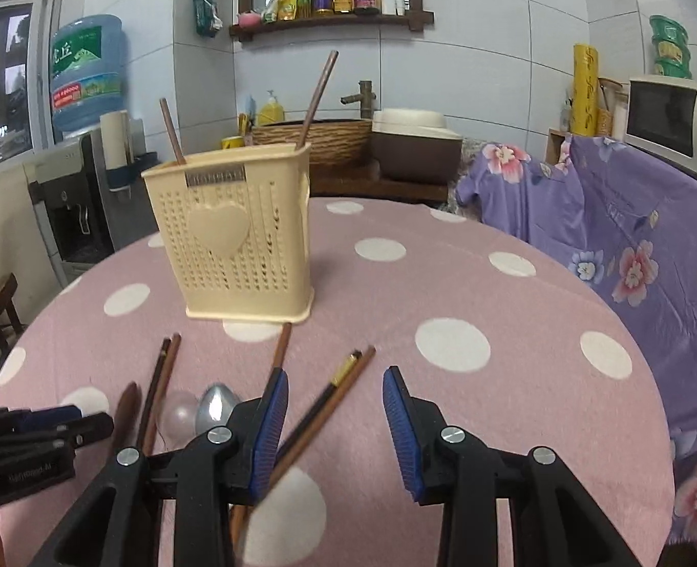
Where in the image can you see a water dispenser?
(75, 205)

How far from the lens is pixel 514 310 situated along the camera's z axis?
0.998 ft

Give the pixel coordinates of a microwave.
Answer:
(679, 118)

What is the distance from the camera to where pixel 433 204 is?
78.4 centimetres

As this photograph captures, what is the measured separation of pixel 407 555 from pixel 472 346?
0.611 feet

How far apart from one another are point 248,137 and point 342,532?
3.941 feet

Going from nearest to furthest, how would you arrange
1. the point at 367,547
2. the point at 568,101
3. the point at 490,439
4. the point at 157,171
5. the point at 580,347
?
the point at 367,547, the point at 490,439, the point at 157,171, the point at 580,347, the point at 568,101

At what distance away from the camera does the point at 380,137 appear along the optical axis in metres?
0.709

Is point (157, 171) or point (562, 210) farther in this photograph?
point (562, 210)

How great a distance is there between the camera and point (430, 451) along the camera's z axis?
0.074 metres

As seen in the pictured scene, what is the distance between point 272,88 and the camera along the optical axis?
1059 mm

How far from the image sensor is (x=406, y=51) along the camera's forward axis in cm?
92.4

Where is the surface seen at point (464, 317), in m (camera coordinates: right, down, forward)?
(0.115, 0.033, 0.298)

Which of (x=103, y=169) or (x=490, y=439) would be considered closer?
(x=490, y=439)

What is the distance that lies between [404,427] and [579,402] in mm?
214

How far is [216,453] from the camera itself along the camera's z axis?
2.60 inches

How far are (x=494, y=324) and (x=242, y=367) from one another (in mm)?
239

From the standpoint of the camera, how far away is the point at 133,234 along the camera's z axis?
34.01 inches

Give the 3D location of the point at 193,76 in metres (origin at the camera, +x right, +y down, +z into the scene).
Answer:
(-0.509, -0.703, 0.794)
